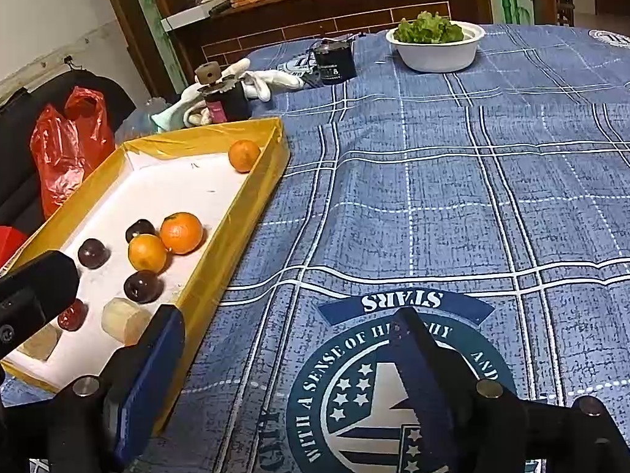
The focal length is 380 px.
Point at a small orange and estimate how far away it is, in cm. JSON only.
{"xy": [180, 233], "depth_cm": 29.7}
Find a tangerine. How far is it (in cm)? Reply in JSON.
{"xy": [245, 153], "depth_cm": 37.2}
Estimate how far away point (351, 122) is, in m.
0.401
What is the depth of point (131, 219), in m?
0.378
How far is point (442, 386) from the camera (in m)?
0.073
